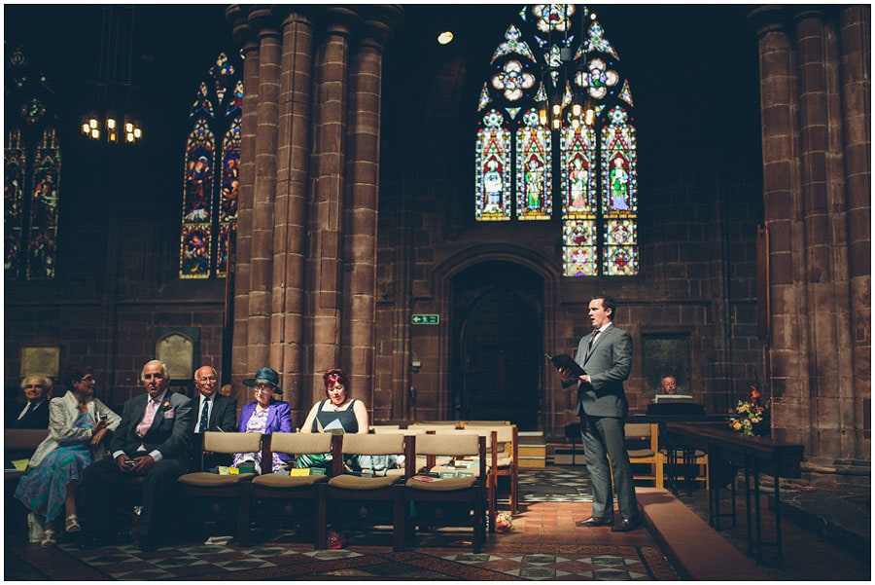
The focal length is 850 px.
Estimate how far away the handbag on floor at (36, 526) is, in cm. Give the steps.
Opposite edges: (33, 512), (35, 543)
Physical span ≈ 23.2 cm
Apparent span = √((35 − 33)² + (543 − 512)²) = 31 px
Depth = focal length × physical span ÷ apparent span = 850 × 23.2 ÷ 31 = 636.1 cm
